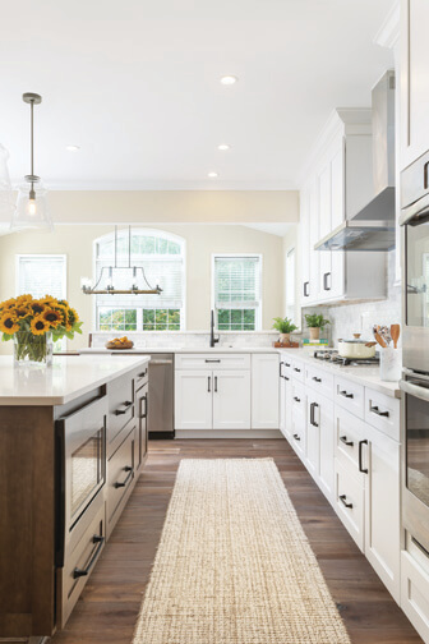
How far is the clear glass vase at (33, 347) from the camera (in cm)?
240.2
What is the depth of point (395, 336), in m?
2.123
